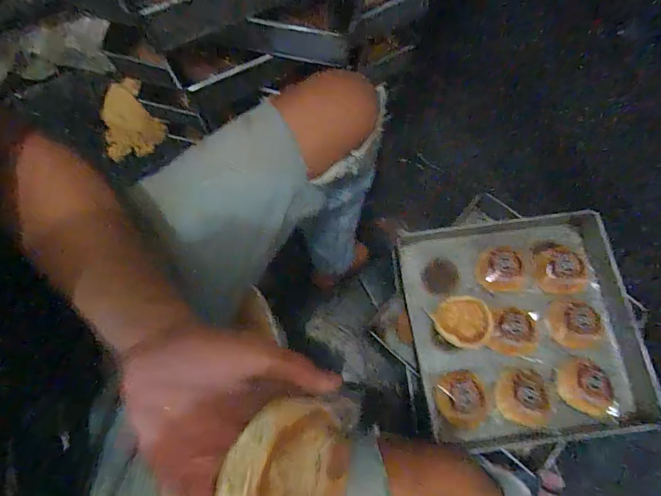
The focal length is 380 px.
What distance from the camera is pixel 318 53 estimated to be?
487 millimetres

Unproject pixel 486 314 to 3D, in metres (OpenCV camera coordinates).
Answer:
(0.289, 0.124, 0.703)

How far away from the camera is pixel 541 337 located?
0.75 m

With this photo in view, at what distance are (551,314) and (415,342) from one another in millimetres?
269

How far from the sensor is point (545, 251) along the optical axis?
0.78 metres

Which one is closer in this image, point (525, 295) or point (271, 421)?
point (271, 421)

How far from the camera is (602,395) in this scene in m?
0.68

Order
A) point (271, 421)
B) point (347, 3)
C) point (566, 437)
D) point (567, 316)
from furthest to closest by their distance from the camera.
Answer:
point (567, 316), point (566, 437), point (347, 3), point (271, 421)

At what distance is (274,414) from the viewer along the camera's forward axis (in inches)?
8.57

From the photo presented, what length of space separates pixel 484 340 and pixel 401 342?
7.03 inches

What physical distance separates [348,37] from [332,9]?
1.80 inches

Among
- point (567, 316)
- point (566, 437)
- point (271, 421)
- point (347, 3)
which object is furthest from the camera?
point (567, 316)

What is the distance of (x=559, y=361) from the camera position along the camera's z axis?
728 millimetres

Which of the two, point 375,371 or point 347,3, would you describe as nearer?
point 347,3

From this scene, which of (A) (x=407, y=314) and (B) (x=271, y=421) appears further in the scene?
(A) (x=407, y=314)

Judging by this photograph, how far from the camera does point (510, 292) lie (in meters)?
0.76

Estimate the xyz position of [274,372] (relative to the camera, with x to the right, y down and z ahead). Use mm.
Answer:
(-35, 79, 239)

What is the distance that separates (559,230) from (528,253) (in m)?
0.08

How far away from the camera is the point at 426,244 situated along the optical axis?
2.592ft

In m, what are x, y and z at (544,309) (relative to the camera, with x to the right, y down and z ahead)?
(0.421, 0.122, 0.744)

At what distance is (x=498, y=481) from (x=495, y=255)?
0.46 meters

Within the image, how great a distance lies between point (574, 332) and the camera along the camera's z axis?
2.365 feet

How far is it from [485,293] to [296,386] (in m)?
0.63
